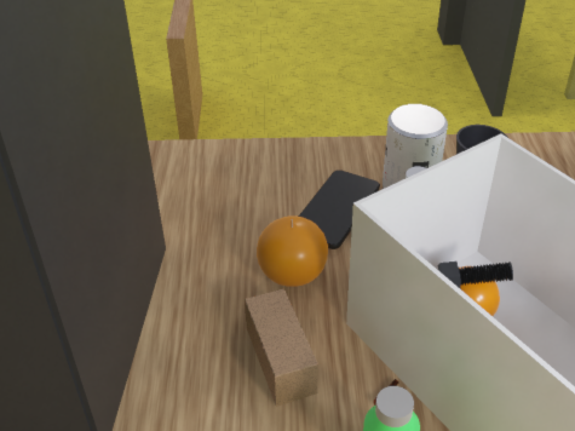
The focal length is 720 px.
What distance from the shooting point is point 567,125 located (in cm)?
255.6

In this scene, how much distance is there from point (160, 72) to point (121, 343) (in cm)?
229.0

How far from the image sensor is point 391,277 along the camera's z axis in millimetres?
658

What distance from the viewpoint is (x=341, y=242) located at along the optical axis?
0.866m

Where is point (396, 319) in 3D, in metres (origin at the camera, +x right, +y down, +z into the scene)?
(0.104, 0.098, 0.680)

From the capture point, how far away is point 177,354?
75.2 cm

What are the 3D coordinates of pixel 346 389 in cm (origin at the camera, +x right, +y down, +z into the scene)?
(5.9, 17.2, 71.4)

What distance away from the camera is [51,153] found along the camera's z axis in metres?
0.515

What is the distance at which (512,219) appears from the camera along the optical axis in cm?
77.7

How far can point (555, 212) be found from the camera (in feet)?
2.357

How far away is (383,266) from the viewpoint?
66.3 cm

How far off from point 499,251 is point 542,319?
0.092 metres

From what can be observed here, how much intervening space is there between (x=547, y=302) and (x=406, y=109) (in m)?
0.292

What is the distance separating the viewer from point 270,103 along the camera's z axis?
8.804 feet

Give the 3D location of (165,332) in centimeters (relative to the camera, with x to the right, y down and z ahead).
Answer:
(-12.8, 12.3, 77.4)
